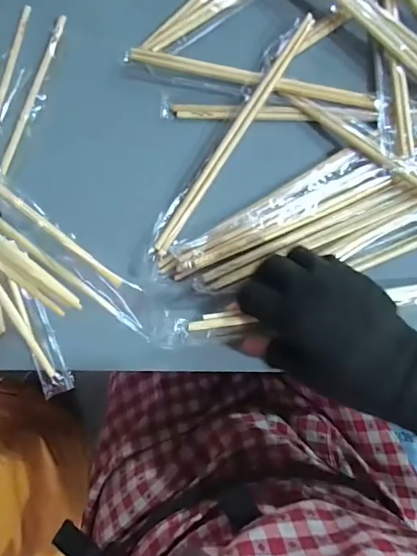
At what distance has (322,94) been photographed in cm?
36.1

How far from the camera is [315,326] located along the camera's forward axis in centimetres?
26.9

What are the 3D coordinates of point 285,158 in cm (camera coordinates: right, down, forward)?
(7.9, -12.1, 42.1)

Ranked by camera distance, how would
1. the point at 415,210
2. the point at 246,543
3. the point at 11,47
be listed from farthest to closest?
the point at 11,47
the point at 415,210
the point at 246,543

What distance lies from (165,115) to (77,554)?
16.77 inches

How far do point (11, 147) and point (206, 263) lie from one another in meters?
0.204

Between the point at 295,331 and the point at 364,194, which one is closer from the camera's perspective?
the point at 295,331

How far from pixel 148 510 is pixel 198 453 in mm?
69

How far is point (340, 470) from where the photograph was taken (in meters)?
0.393

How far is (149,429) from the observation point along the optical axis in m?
0.424

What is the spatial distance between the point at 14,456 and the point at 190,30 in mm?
563

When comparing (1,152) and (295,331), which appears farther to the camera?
(1,152)

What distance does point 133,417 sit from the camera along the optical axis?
1.457 ft

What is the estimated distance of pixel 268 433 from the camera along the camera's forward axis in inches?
15.89

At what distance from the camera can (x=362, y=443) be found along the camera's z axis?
15.40 inches

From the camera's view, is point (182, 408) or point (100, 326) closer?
point (100, 326)

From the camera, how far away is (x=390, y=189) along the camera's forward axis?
351mm

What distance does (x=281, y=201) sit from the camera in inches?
13.84

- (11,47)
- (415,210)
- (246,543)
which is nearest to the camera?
(246,543)

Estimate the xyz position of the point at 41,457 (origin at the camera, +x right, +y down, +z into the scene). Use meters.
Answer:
(-0.251, 0.269, 0.621)

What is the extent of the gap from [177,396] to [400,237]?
269mm

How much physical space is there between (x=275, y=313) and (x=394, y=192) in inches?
6.28

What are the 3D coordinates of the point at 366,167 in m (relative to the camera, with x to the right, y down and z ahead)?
(0.134, -0.094, 0.352)
